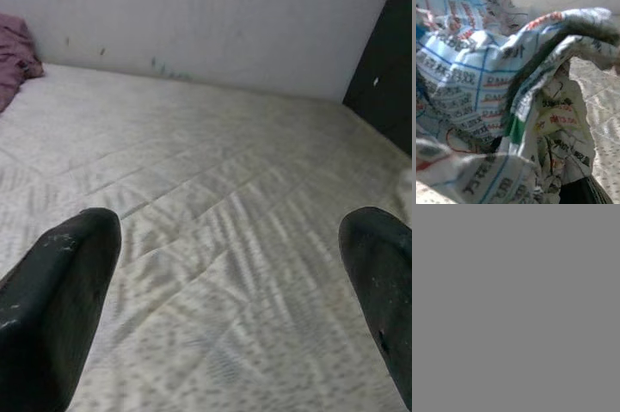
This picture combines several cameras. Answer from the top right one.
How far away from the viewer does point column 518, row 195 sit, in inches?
2.3
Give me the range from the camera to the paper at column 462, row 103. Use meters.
0.062
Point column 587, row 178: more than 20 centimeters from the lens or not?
No
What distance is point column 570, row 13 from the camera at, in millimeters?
63
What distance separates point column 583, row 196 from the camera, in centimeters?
6.4
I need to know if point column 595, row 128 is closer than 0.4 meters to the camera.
No
